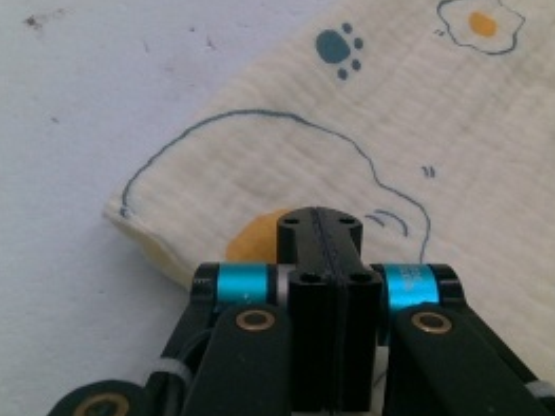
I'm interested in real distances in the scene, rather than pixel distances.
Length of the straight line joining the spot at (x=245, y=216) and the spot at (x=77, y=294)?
4.6 cm
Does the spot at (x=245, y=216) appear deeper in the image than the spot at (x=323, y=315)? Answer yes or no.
Yes
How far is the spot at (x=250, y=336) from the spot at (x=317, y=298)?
1.4 cm
